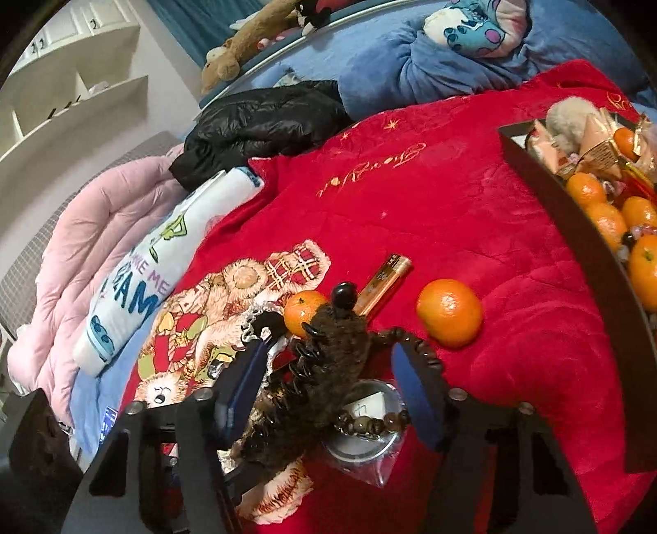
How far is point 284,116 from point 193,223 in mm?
394

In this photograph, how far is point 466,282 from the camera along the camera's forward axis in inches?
5.93

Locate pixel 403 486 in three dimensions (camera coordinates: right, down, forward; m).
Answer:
(0.035, 0.097, 0.085)

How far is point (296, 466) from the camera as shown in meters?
0.120

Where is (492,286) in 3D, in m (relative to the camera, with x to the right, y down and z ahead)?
(0.106, 0.005, 0.138)

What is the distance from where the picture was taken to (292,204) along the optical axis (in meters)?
0.402

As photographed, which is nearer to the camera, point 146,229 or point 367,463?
point 367,463

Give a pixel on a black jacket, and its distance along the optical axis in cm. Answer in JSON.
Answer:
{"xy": [263, 123], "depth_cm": 58.9}

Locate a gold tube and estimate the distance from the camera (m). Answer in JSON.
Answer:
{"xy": [384, 279], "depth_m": 0.177}

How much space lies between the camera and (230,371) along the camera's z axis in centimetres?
8.6

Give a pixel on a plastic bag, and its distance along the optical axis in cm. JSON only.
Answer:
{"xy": [361, 440], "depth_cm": 11.5}

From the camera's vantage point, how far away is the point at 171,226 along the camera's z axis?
441mm

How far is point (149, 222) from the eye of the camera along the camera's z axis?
88.9 centimetres

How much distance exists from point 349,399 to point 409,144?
0.391 metres

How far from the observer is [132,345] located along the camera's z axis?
35.5 centimetres

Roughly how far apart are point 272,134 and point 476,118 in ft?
1.633

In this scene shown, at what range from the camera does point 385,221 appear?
0.241 m

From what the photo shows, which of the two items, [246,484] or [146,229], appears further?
[146,229]

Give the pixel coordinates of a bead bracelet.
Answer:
[374, 423]

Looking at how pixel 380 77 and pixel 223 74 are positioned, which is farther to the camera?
pixel 223 74

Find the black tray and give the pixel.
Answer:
(575,230)

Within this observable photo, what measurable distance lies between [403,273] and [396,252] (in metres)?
0.034
